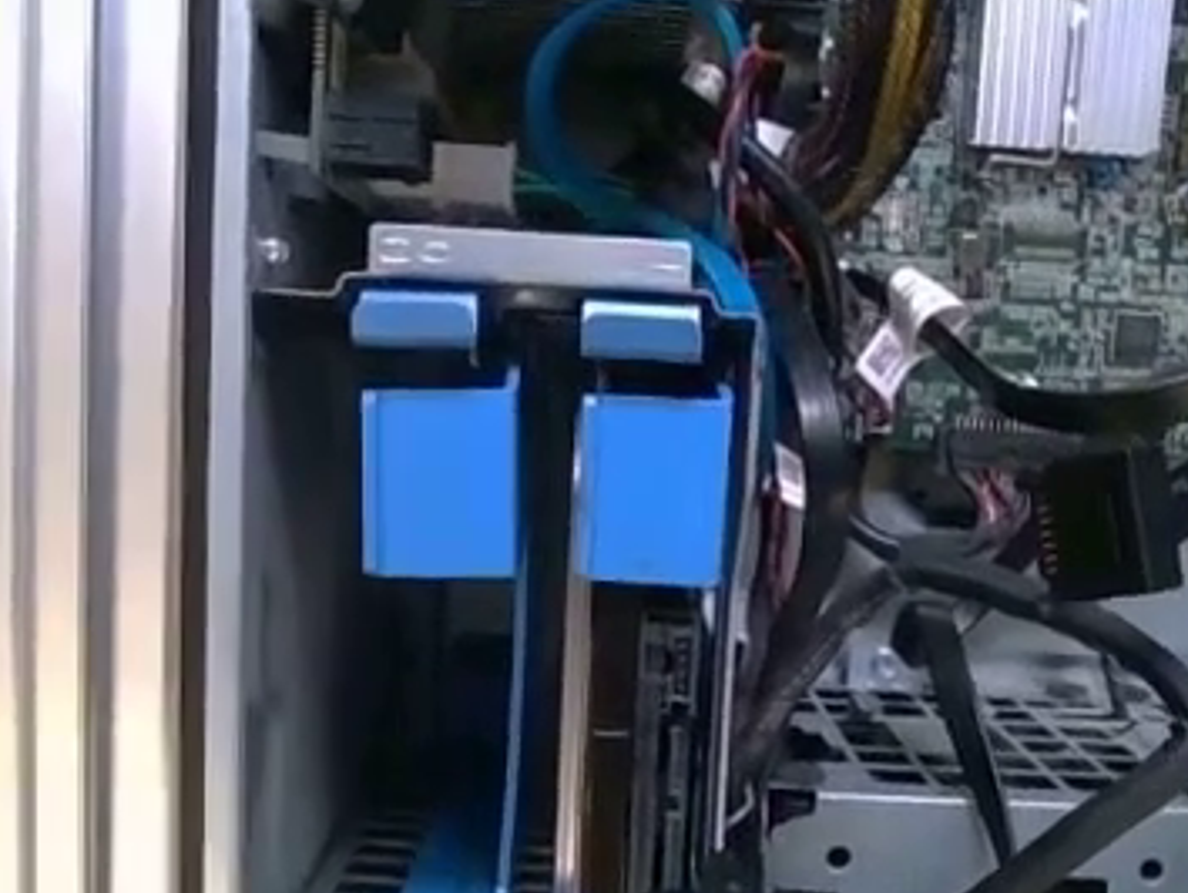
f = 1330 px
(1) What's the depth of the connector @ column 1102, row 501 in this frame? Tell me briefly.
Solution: About 12.5 centimetres from the camera.
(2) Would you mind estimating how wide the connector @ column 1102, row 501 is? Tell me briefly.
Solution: 1.3 centimetres, roughly.
